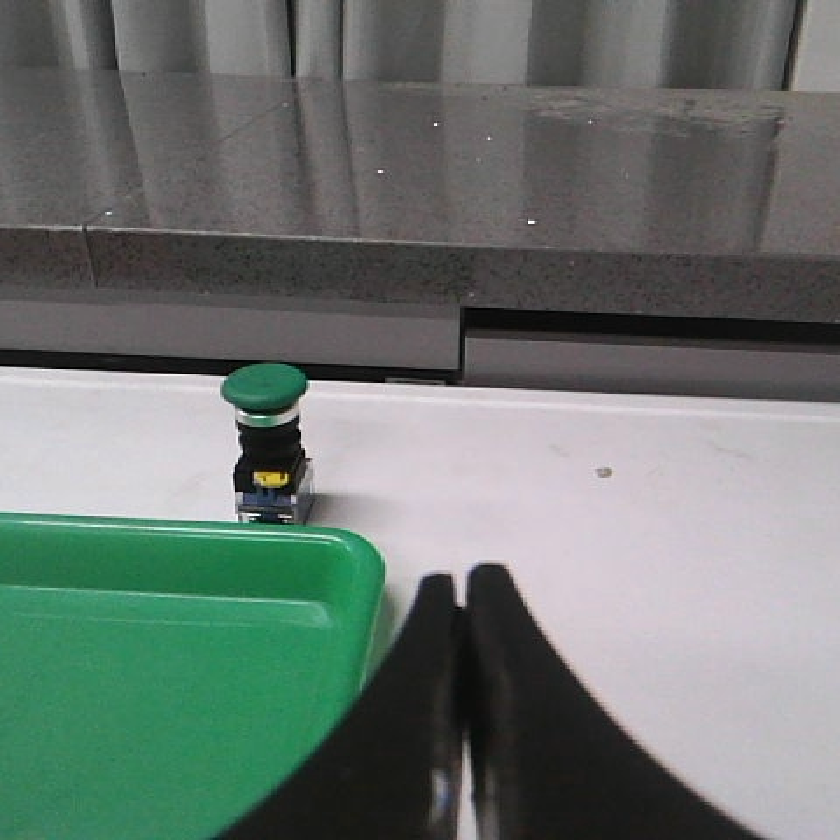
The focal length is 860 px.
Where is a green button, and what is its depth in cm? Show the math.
Pixel: (261, 389)
Endpoints: (221, 388), (305, 388)
Size in the image = 305 - 221 = 84 px
Actual size: about 3.7 cm
Distance = focal length * actual size / size in the image = 860 * 3.7 / 84 = 37.9 cm
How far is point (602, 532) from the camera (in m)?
0.424
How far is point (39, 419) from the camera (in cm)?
51.3
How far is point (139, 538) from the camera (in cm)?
37.4
